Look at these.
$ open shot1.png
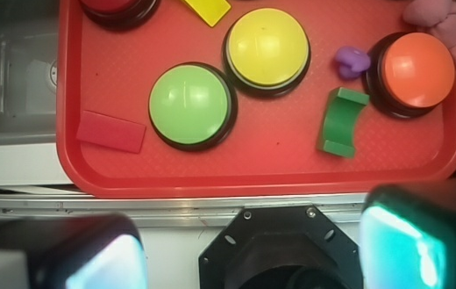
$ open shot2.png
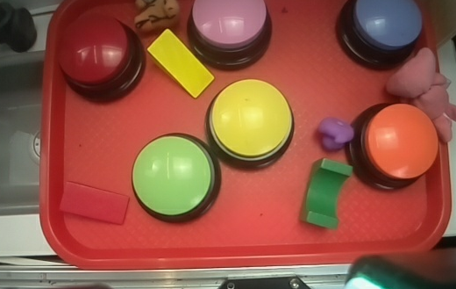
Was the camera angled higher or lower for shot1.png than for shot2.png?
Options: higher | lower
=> lower
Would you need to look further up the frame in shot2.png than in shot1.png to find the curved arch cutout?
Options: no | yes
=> no
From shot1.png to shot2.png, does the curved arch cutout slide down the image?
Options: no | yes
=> yes
